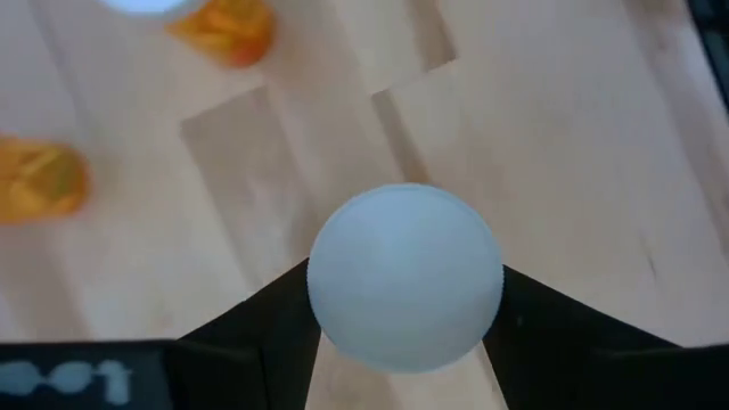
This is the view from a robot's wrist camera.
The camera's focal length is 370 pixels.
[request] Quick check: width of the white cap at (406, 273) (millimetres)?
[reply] Maybe 45 mm.
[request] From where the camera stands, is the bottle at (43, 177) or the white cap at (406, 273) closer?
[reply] That would be the white cap.
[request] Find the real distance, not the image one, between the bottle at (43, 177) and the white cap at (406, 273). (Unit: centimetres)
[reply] About 19 cm, straight-line.
